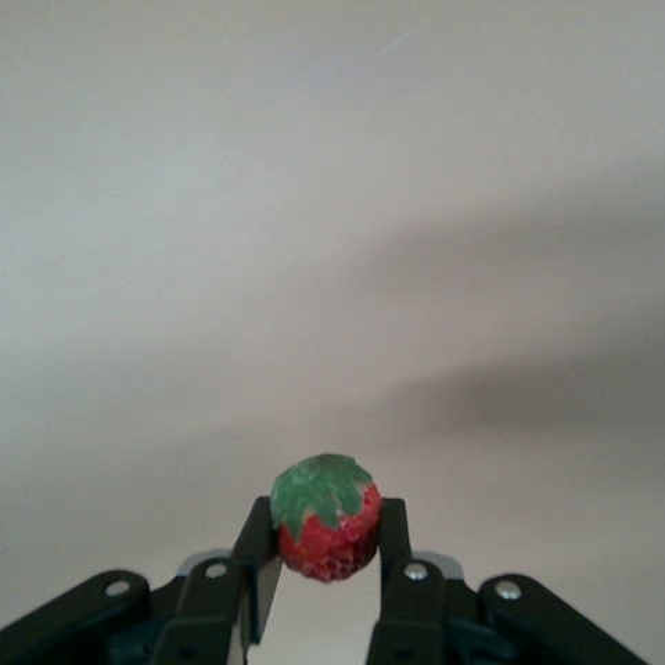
Q1. Give your best guess for how wide the strawberry is.
A1. It measures about 0.028 m.

Q2. Find the depth of the strawberry.
A2. 0.139 m.

